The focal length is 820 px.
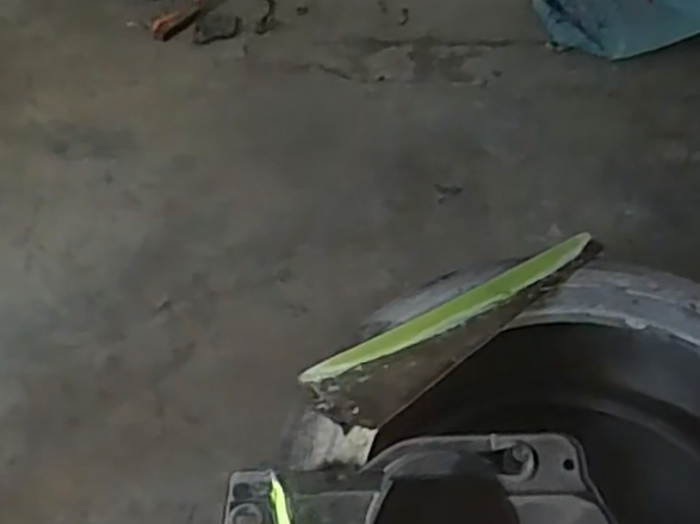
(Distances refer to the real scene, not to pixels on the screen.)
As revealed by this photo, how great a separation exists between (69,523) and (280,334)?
339mm

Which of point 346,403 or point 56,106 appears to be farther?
point 56,106

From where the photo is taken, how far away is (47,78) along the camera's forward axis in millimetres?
1524

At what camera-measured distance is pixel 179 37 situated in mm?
1596

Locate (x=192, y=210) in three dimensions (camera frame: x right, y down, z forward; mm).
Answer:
(-238, -79, 1253)

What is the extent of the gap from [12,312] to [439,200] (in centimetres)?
62.2

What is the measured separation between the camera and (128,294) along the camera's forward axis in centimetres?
115.2

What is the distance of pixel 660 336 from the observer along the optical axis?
0.81m

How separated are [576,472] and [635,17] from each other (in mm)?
922

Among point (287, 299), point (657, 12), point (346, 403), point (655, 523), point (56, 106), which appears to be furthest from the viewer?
point (56, 106)

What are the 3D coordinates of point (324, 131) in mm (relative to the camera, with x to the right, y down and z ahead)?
(-42, -222, 1399)

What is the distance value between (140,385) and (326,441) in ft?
1.30

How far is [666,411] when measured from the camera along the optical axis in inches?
35.88

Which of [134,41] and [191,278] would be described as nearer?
[191,278]

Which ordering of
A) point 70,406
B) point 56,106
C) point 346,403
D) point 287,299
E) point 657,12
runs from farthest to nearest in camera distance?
1. point 56,106
2. point 657,12
3. point 287,299
4. point 70,406
5. point 346,403

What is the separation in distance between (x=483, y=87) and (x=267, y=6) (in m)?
0.48

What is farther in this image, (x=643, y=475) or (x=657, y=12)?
(x=657, y=12)

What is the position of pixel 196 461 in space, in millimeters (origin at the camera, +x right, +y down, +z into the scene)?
(-177, 230, 952)

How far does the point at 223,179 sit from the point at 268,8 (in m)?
0.48

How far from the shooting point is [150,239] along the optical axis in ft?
3.99

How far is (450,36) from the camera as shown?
1549 mm

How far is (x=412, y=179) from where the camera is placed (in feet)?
4.19

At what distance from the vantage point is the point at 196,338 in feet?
3.60
